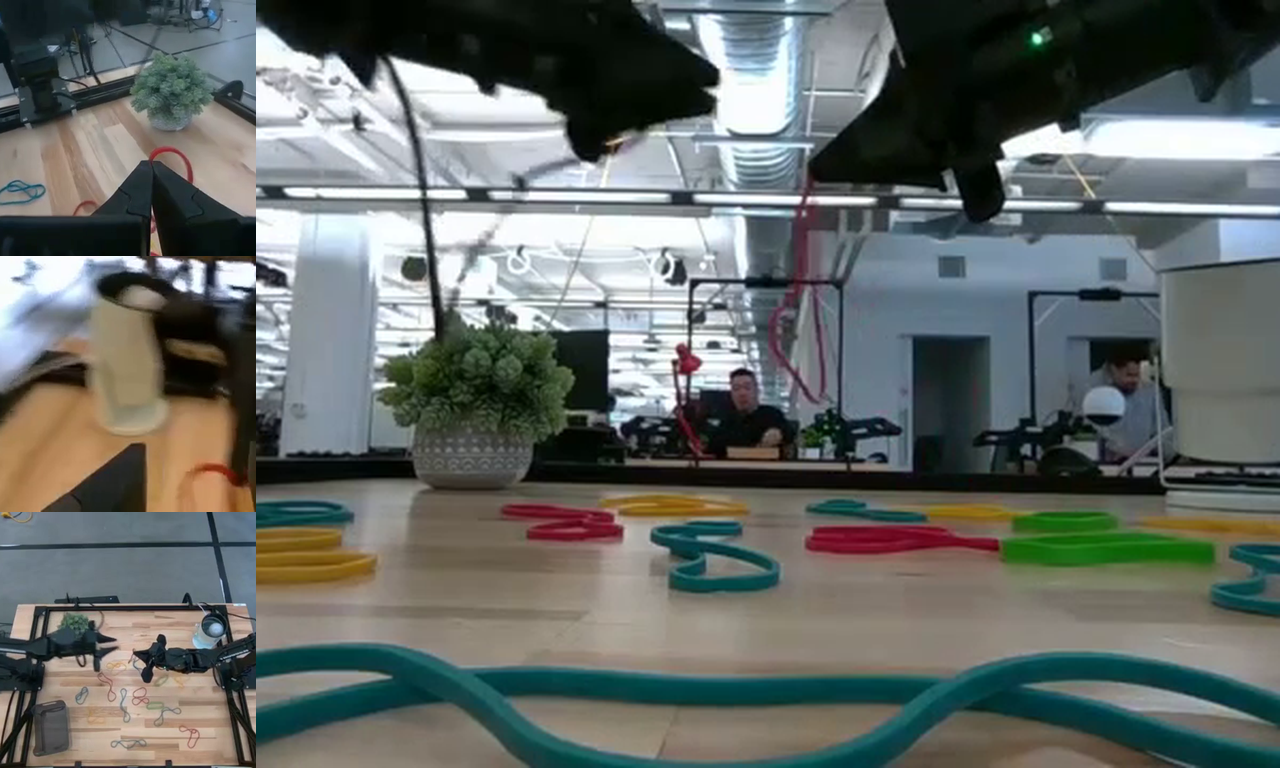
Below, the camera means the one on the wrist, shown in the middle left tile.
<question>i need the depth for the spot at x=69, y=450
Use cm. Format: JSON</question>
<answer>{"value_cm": 53.8}</answer>
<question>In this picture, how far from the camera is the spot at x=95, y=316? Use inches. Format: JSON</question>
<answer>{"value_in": 19.8}</answer>
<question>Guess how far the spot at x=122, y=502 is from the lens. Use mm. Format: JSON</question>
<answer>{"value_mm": 71}</answer>
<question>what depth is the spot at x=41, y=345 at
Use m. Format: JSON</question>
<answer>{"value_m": 3.045}</answer>
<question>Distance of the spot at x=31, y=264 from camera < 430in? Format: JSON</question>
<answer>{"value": true}</answer>
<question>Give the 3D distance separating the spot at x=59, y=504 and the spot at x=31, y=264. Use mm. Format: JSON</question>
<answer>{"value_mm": 4991}</answer>
